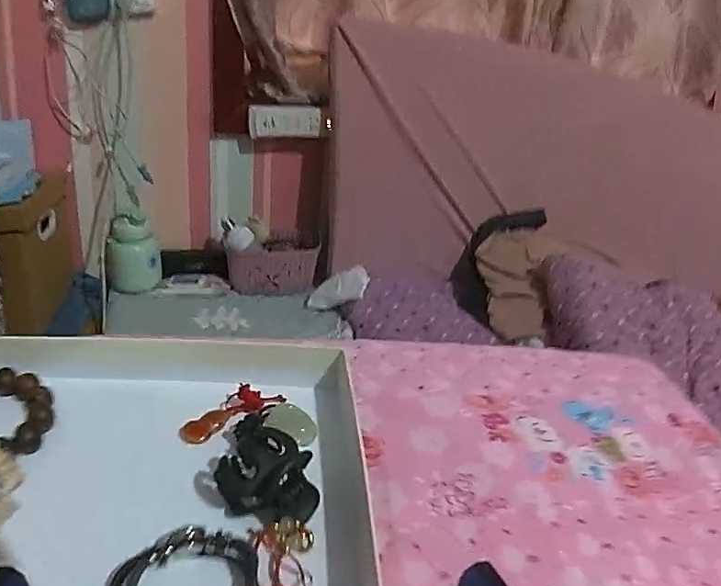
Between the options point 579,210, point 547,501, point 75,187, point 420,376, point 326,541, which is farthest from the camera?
point 579,210

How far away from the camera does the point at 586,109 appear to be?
1203 millimetres

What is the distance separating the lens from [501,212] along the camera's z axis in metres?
1.204

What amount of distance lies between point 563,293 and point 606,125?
51.5 cm

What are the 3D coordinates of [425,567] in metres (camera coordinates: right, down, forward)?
(0.038, 0.136, 0.264)

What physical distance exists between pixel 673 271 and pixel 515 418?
1.272 m

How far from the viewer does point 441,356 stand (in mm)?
446

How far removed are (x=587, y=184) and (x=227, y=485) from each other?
1193 millimetres

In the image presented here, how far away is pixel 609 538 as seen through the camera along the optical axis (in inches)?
11.49

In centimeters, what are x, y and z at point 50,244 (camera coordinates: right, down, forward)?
(-59.5, -11.6, 99.1)

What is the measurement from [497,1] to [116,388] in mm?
1175

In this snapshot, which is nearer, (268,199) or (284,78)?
(284,78)

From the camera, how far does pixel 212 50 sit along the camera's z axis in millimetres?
1047

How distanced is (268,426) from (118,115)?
973mm

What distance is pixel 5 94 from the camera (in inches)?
37.80

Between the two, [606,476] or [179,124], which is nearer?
[606,476]

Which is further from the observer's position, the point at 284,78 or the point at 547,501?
the point at 284,78

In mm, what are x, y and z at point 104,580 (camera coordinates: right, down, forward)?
(-121, 138, 227)

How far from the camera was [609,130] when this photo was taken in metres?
1.228

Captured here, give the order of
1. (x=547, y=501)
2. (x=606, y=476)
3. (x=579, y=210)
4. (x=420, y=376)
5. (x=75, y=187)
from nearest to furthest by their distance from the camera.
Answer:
(x=547, y=501) → (x=606, y=476) → (x=420, y=376) → (x=75, y=187) → (x=579, y=210)

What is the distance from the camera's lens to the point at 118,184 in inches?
43.49

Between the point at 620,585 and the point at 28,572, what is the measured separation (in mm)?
320

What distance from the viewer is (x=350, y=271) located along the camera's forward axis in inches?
43.15
